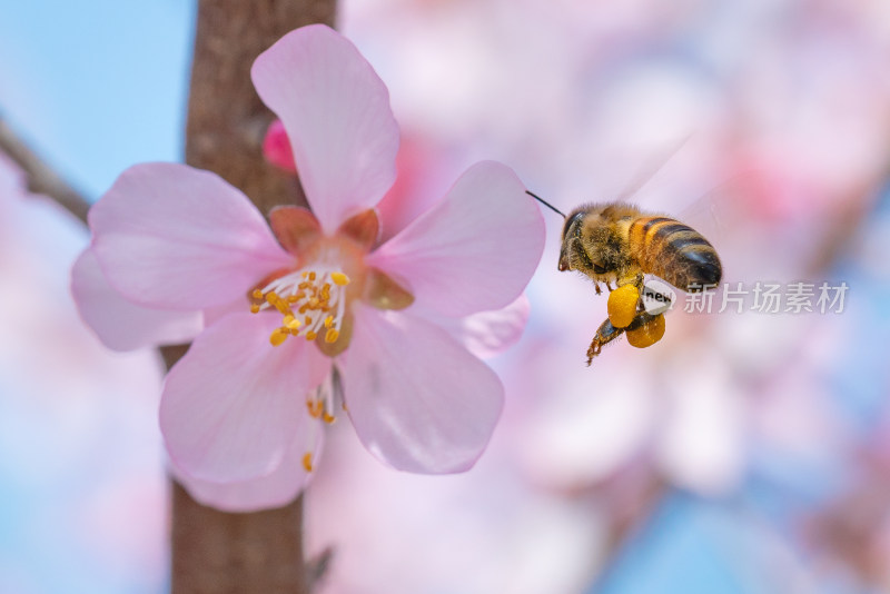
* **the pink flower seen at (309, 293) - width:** 3.4 centimetres
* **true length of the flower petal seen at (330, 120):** 1.4 centimetres
